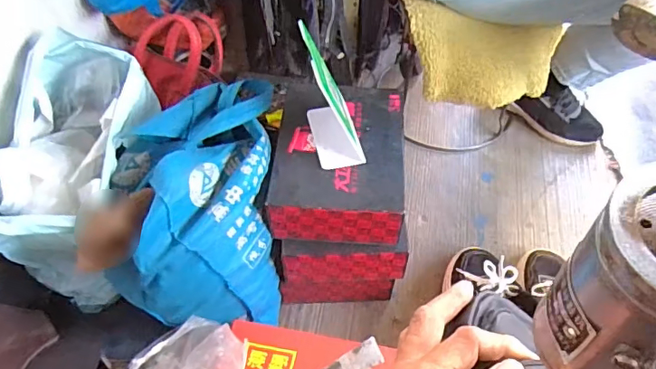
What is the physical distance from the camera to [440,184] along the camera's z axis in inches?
35.34

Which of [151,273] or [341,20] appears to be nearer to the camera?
[151,273]

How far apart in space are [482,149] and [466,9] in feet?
0.997

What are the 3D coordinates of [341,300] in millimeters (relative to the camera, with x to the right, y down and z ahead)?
(21, 175, 759)

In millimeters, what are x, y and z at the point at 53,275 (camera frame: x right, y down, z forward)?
(-343, 115, 659)

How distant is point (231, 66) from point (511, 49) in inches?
18.65

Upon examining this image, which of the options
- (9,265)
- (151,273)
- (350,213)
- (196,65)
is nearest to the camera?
(151,273)

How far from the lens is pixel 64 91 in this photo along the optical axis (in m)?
0.685

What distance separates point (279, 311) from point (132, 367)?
0.710 feet

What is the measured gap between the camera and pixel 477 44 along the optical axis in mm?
743

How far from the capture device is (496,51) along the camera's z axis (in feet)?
2.442

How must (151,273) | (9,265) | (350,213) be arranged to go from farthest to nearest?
(9,265), (350,213), (151,273)

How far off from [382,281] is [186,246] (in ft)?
0.950

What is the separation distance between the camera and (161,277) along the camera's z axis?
21.84 inches

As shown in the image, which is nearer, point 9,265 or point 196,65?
point 9,265

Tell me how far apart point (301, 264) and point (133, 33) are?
1.504 ft

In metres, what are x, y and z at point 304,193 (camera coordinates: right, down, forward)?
(-0.027, 0.011, 0.610)

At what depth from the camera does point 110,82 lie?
0.653 m

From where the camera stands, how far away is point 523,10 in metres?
0.692

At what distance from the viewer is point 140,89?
0.657m

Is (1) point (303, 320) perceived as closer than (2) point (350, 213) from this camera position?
No

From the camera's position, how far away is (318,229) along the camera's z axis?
2.089 feet

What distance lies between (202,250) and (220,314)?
0.325ft
